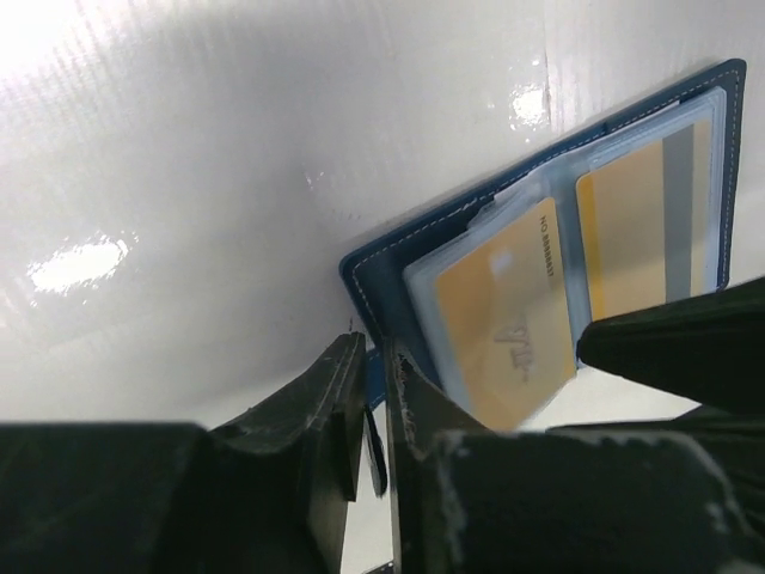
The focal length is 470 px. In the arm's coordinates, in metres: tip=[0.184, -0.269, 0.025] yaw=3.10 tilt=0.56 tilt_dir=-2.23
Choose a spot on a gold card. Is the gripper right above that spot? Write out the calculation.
Gold card: at (503, 307)
Going straight down, the gripper lands at: (365, 328)
Gap right in the image ≈ 0.047 m
Gap up in the image ≈ 0.005 m
Image right, in the arm's axes = (cos(yaw), sin(yaw)) = (cos(3.10), sin(3.10)) = (-0.999, 0.042)
Image up, in the arm's axes = (-sin(yaw), cos(yaw)) = (-0.042, -0.999)
Move = gap right × image right + gap up × image up = 0.047 × (-0.999, 0.042) + 0.005 × (-0.042, -0.999) = (-0.047, -0.003) m
Target = tip + move = (0.184, -0.269) + (-0.047, -0.003) = (0.137, -0.272) m
Distance to move = √((-0.047)² + (-0.003)²) = 0.047 m
Lined up (within 0.02 m)? 0.047 ≥ 0.02, so no
